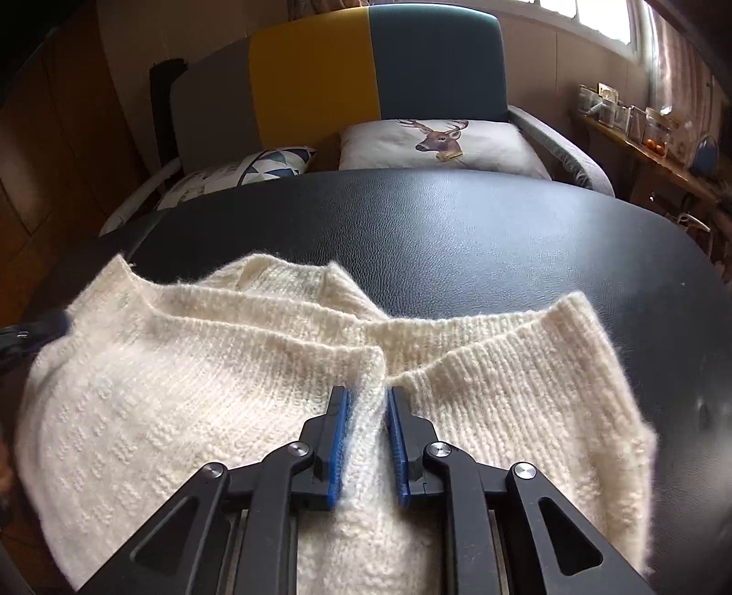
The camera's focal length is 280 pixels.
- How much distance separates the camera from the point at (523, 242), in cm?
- 20.2 cm.
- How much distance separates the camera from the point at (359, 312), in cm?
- 15.7 cm.
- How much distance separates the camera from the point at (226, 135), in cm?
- 71.8 cm.
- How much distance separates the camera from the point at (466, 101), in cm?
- 59.0 cm.
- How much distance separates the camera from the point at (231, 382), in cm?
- 13.6 cm.
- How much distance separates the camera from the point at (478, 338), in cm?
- 13.6 cm.
